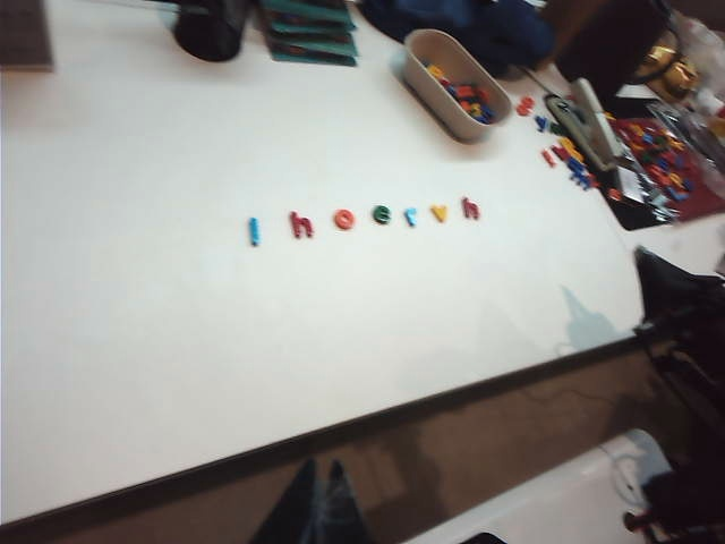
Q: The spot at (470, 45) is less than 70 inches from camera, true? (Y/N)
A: Y
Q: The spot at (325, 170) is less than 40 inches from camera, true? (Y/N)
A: Y
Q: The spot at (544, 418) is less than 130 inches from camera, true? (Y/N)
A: Y
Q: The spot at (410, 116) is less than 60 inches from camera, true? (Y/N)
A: Y
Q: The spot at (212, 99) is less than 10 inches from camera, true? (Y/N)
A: N
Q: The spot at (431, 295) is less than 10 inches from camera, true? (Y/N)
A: N
